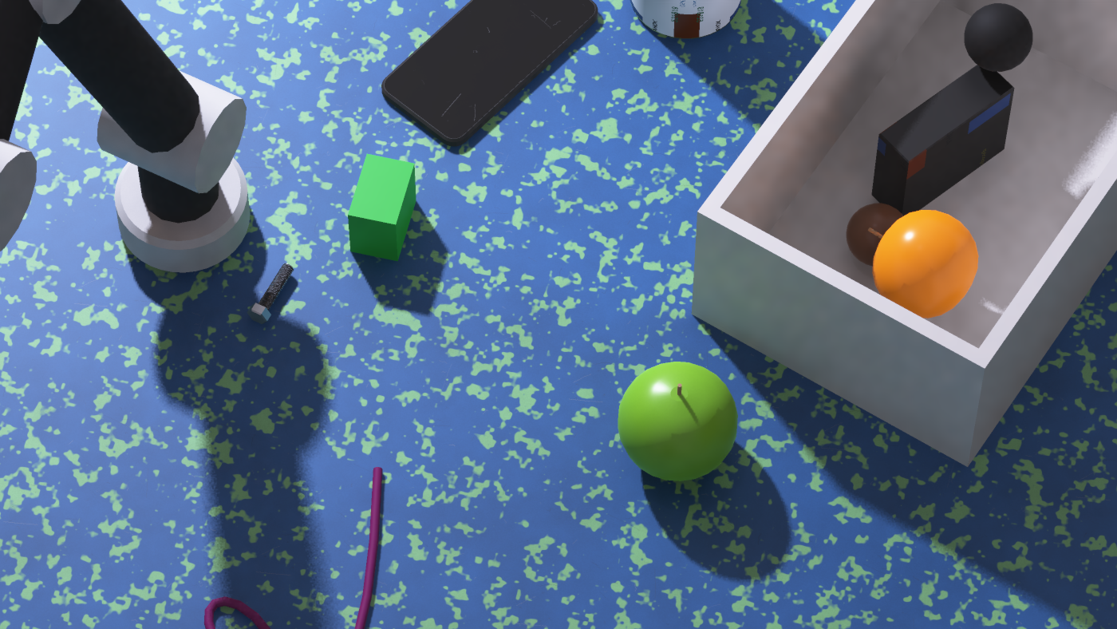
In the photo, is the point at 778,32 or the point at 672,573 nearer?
the point at 672,573

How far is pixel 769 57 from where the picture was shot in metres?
2.82

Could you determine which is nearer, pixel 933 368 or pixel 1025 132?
pixel 933 368

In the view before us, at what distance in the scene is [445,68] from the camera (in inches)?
110.41

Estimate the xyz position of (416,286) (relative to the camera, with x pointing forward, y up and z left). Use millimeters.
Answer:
(2729, 17, 89)

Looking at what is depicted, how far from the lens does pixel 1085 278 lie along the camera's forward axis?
106.30 inches

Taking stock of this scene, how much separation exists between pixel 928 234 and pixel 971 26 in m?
0.14

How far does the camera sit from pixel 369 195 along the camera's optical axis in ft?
8.90

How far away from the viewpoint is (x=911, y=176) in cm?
270.8

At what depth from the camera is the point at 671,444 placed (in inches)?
102.67

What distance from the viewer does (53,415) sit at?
268.1 cm

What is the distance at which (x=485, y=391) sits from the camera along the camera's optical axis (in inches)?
105.93

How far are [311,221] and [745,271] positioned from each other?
29.6 cm

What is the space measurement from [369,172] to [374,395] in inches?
5.62

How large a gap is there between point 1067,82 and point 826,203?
184mm

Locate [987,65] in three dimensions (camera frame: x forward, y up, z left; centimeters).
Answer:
(270.6, 15.5, -26.7)
